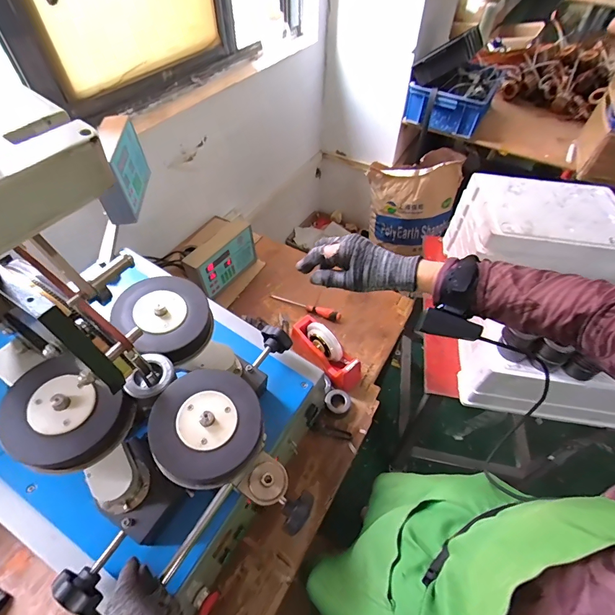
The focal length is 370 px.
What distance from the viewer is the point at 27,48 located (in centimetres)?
75.1

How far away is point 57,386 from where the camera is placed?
0.44m

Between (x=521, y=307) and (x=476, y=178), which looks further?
(x=476, y=178)

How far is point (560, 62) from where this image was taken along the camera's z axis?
1.50 meters

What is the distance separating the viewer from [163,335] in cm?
50.9

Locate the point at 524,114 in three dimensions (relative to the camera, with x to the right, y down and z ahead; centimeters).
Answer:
(96.3, -85.8, 162.4)

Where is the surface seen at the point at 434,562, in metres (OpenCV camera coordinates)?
(0.146, 0.292, 0.418)

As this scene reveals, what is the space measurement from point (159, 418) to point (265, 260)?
810 millimetres

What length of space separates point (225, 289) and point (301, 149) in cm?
98.0

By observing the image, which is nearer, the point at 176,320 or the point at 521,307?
the point at 521,307

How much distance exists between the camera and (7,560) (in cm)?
71.5

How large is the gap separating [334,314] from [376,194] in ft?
2.73

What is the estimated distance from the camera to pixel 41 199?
0.18 m

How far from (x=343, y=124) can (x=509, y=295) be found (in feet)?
5.08

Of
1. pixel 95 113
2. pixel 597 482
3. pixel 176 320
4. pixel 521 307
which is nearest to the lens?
pixel 521 307

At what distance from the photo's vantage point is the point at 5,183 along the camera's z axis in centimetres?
16.3

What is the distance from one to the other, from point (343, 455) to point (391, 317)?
422 millimetres

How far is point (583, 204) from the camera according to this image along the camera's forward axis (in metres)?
0.94

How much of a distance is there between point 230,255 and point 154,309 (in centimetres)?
57.3

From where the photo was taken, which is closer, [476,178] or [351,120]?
[476,178]

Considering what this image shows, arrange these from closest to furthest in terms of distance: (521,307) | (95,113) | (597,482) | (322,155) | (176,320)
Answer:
(521,307) < (176,320) < (95,113) < (597,482) < (322,155)

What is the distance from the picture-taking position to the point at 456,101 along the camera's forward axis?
1376mm

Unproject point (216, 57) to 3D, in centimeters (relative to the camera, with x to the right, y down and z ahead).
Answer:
(-28.9, -79.6, 116.3)
